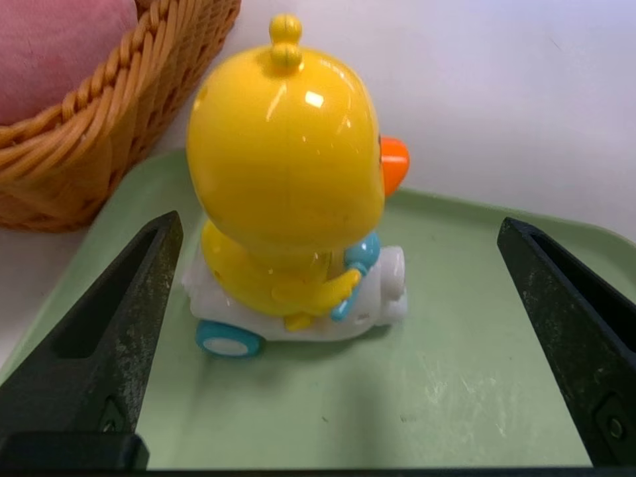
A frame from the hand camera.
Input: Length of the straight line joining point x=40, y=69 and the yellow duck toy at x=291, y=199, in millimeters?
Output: 158 mm.
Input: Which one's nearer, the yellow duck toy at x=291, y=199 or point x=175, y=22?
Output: The yellow duck toy at x=291, y=199.
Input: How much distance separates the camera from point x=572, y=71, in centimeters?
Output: 31.5 cm.
